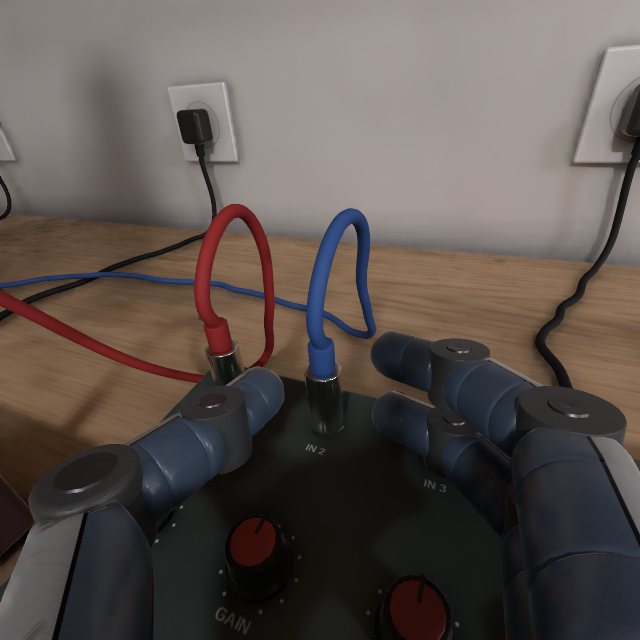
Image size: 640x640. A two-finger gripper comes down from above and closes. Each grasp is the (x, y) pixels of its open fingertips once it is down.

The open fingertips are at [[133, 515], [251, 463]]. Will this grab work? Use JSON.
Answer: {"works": false, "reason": "misses"}

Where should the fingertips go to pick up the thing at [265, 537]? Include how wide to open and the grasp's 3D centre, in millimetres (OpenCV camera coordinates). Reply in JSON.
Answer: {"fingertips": [[189, 602], [322, 527]], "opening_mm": 40, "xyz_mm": [-17, 69, 103]}

